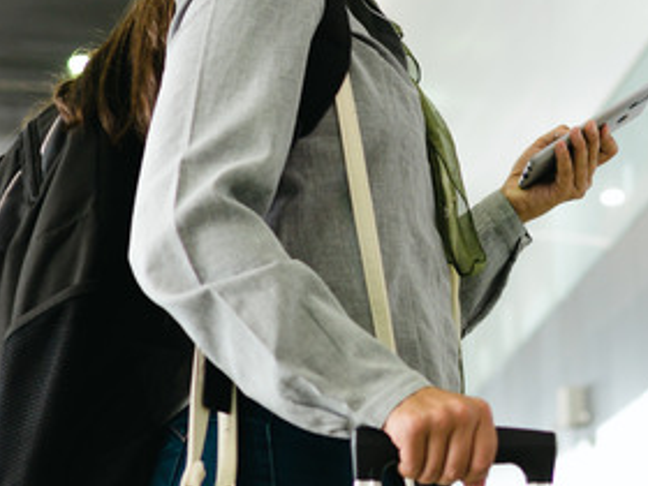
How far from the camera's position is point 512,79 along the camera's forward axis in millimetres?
9063

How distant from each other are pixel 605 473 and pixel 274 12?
21.4ft

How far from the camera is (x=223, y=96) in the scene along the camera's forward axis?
115 centimetres

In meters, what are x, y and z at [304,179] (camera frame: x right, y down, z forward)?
(-0.01, -0.05, 1.24)

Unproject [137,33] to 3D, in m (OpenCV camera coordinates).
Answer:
(-0.15, -0.17, 1.35)

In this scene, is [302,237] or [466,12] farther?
[466,12]

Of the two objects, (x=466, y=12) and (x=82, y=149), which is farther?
(x=466, y=12)

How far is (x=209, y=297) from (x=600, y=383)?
6.69 m

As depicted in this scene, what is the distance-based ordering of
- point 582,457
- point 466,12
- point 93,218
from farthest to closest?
point 466,12 → point 582,457 → point 93,218

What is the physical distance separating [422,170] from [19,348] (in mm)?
351

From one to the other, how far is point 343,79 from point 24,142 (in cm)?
28

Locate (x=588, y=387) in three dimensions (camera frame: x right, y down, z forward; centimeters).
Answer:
(128, 70, 777)

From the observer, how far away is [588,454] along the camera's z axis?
25.6ft

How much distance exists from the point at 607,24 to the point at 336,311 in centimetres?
662

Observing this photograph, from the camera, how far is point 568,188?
161 centimetres

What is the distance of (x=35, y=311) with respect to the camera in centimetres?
118

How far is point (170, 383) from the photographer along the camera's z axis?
1.19 metres

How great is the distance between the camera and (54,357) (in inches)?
45.7

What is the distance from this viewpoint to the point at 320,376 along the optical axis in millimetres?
1023

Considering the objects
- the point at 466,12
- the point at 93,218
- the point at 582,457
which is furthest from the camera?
the point at 466,12

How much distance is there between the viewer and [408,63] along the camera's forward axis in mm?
1397

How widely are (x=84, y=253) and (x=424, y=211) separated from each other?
0.90 ft
